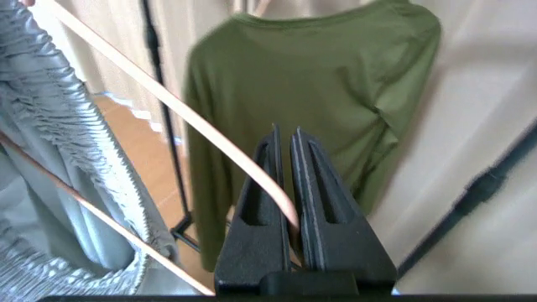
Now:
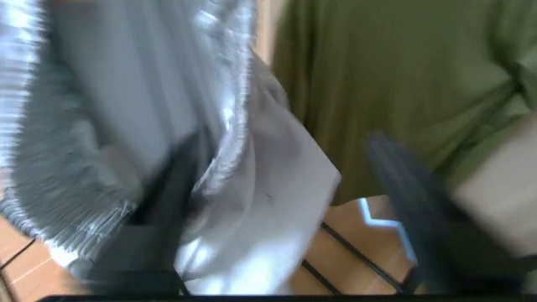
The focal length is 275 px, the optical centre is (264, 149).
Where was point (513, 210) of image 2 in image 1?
[422, 216]
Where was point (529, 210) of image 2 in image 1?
[432, 214]
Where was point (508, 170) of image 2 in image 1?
[408, 183]
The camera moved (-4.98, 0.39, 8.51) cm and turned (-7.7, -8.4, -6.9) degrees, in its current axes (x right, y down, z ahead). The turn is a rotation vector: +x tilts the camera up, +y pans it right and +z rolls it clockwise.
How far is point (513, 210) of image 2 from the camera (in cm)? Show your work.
Match in image 1: (422, 216)
Lens distortion: too large to triangulate
Depth by eye ≈ 63.0 cm
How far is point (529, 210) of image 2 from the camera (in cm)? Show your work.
Match in image 1: (432, 214)
Lens distortion: too large to triangulate
Depth by eye ≈ 60.4 cm
